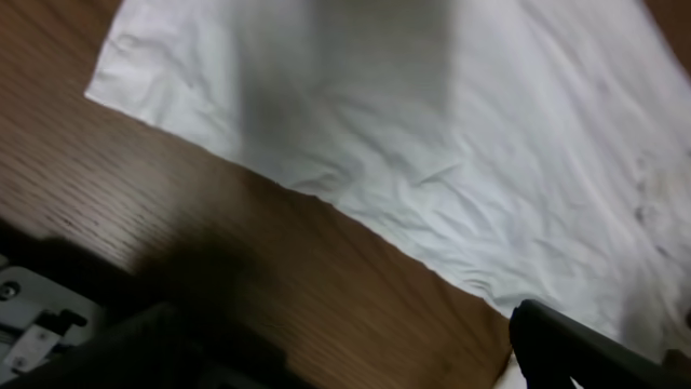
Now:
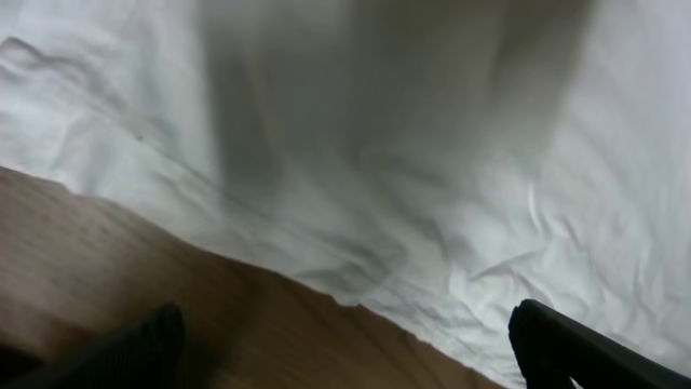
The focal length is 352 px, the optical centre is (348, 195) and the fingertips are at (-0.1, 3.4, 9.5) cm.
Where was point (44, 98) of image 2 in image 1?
[138, 63]
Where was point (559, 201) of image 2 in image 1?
[460, 126]
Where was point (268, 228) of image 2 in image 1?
[269, 149]
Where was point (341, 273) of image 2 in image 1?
[321, 181]
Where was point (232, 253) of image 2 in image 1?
[246, 164]
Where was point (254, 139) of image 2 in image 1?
[256, 87]
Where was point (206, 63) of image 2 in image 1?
[229, 41]
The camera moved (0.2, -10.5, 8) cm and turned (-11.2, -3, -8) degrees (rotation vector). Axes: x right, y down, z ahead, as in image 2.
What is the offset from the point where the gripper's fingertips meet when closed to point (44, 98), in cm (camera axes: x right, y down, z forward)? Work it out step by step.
Match in image 1: (138, 63)
Lens distortion: small
Corrected for the turn = (138, 63) rotated by (11.2, 3, 8) degrees = (168, -47)
Shift in y = -47 - 98 = -145 px
Pixels from centre = -47 - 195 = -242 px
Depth = (focal length * move down - pixels from centre * move ahead) / shift = (352 * (-10.5) - (-242) * 8) / (-145) = (-3696 - (-1936)) / (-145) = -1760 / (-145) = 12.1 cm
Right of the camera ~ -10.6 cm
Down from the camera ~ -3.4 cm
From the fingertips = (right, down, depth) - fingertips = (-10.6, -3.4, 12.1) - (-0.1, 3.4, 9.5) = (-10.5, -6.8, 2.6) cm
Between the fingers? no
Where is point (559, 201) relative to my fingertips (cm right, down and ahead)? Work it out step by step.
Match in image 1: (460, 126)
Lens distortion: small
Corrected for the turn = (460, 126) rotated by (11.2, 3, 8) degrees = (502, 68)
Shift in y = 68 - 201 = -133 px
Pixels from centre = 68 - 195 = -127 px
Depth = (focal length * move down - pixels from centre * move ahead) / shift = (352 * (-10.5) - (-127) * 8) / (-133) = (-3696 - (-1016)) / (-133) = -2680 / (-133) = 20.2 cm
Right of the camera ~ 12.3 cm
Down from the camera ~ 0.3 cm
From the fingertips = (right, down, depth) - fingertips = (12.3, 0.3, 20.2) - (-0.1, 3.4, 9.5) = (12.4, -3.1, 10.7) cm
Between the fingers? no
